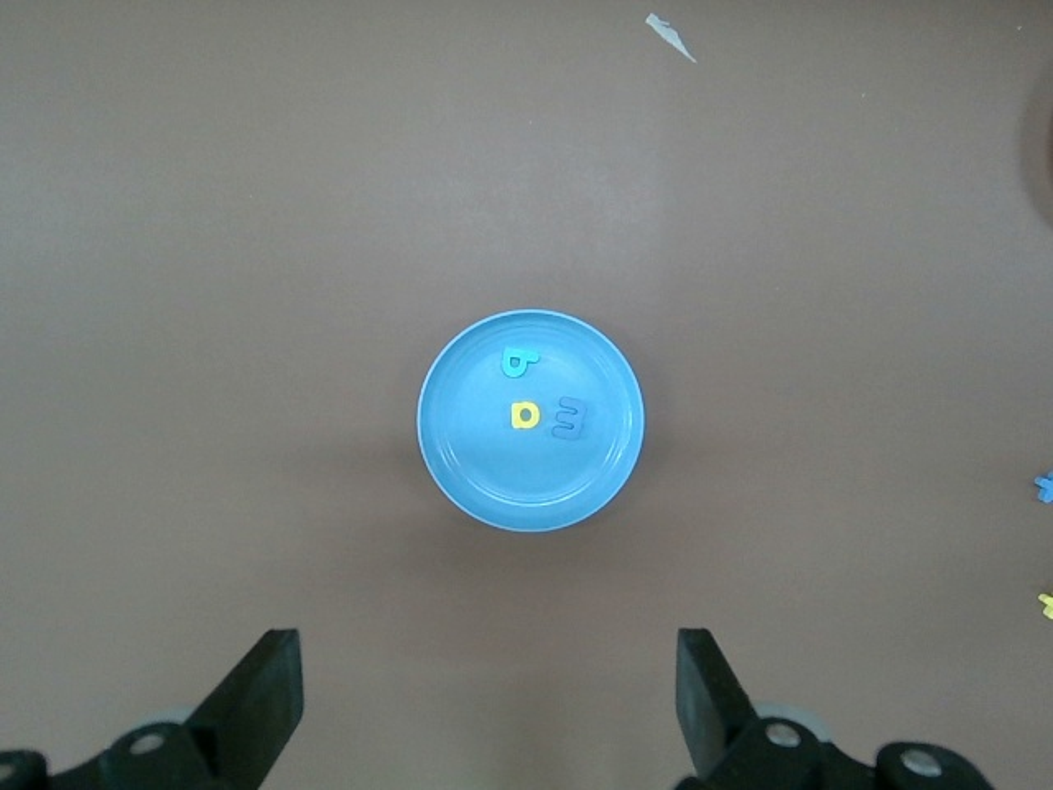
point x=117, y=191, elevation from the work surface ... 0.0 in.
